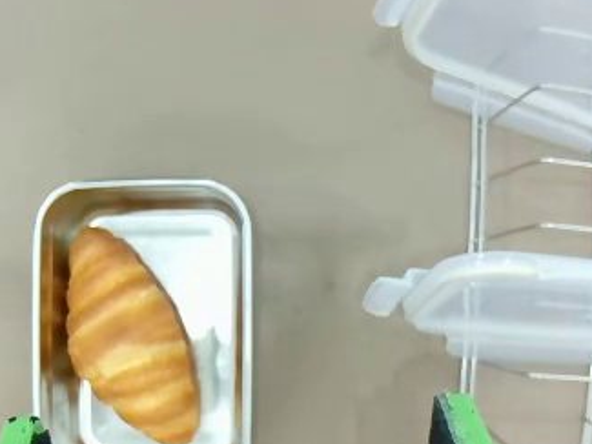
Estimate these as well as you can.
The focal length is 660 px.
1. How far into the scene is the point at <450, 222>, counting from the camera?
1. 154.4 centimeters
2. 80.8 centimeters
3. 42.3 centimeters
3
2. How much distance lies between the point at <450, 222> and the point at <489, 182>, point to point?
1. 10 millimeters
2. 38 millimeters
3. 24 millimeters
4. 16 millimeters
2
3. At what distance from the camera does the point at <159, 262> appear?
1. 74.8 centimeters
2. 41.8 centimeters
2
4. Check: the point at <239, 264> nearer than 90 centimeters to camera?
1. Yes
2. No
1
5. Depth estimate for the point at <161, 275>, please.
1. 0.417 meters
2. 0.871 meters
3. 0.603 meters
1
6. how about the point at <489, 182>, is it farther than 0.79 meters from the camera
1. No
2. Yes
1
